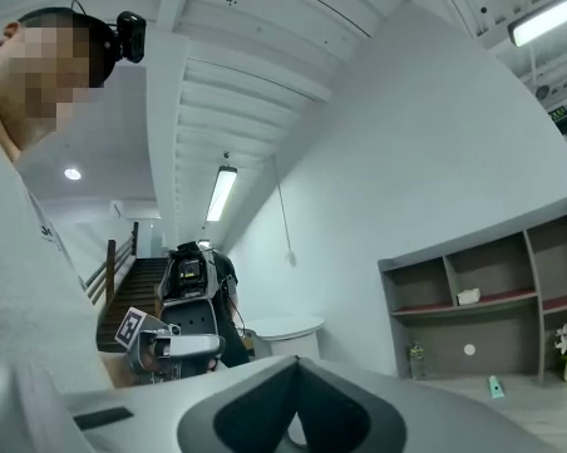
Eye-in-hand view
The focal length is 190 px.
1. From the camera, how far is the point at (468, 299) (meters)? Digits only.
0.463
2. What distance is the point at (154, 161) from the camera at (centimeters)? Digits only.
173.0
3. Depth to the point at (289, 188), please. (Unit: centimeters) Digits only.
190.7
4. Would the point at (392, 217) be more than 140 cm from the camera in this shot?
No
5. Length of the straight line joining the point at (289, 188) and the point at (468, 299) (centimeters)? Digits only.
168.4
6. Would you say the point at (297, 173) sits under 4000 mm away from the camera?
Yes
